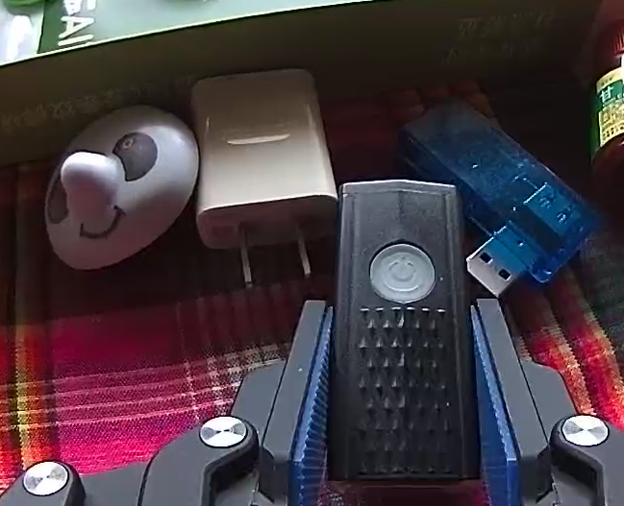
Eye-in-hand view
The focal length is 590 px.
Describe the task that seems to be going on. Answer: The gripper seems to be picking up or placing a black device among small items on a cloth.
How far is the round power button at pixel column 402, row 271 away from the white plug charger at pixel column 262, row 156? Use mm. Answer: approx. 43 mm
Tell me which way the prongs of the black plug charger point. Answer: The plug charger is white or cream rather than black, and its prongs point toward the bottom of the photo.
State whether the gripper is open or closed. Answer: The gripper is partly open, with its jaws on either side of a black object.
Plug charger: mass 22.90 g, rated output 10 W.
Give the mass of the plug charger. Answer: 22.90 g
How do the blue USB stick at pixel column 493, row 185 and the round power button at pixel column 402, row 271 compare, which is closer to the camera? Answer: the round power button
